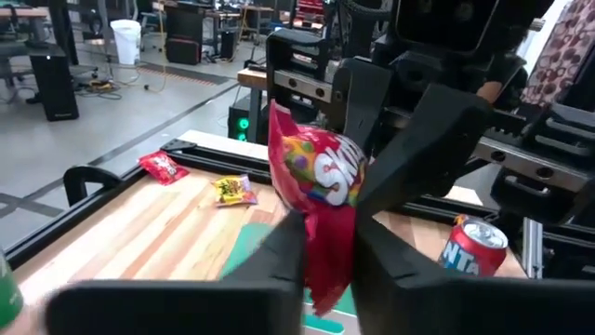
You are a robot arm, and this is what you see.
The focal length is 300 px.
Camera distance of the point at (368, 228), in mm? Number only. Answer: 86
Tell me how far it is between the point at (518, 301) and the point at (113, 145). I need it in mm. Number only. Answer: 2978
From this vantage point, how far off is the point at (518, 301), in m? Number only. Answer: 0.036
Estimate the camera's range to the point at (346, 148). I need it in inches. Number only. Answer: 4.3
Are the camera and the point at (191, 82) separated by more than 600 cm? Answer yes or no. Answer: No.
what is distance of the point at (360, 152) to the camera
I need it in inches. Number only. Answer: 4.6
